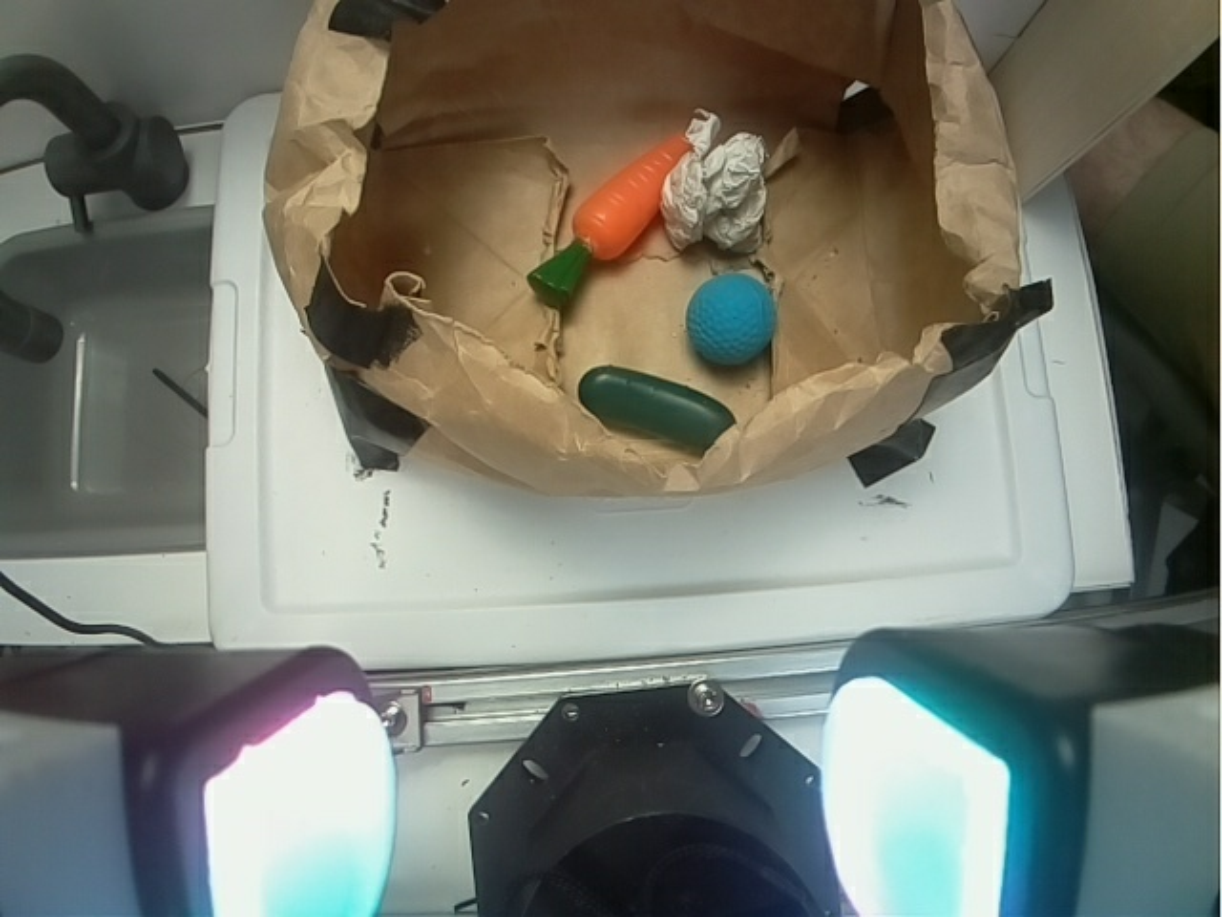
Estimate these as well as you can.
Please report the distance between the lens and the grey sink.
16.2 in
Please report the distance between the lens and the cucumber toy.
10.9 in
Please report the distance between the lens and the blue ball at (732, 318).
10.6 in
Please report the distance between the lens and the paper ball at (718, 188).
10.4 in
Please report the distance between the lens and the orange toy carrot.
11.0 in
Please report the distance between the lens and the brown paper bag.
6.9 in
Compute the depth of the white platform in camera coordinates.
11.3 in
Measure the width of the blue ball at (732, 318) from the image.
1.5 in
